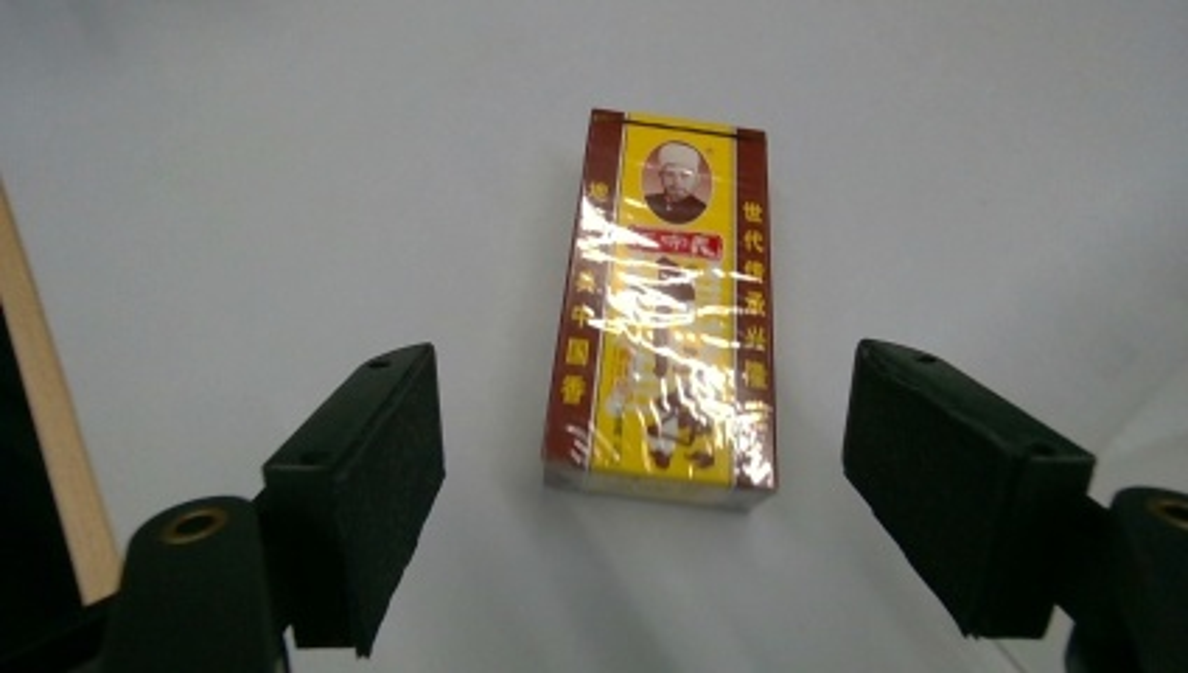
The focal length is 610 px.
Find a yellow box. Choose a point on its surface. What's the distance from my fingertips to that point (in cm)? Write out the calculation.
Where the fingertips would meet: at (641, 371), depth ≈ 11.2 cm
Yellow box: at (665, 309), depth ≈ 16.7 cm
Ahead = object depth - fingertip depth = 16.7 - 11.2 = 5.5 cm
Right of the fingertips ≈ 1.1 cm
Down from the fingertips ≈ -1.4 cm
Straight-line distance = √(ahead² + right² + down²) = √(5.5² + 1.1² + (-1.4)²) = 5.8 cm
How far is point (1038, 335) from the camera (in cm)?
20.3
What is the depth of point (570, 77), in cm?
23.7
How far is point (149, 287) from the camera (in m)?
0.184
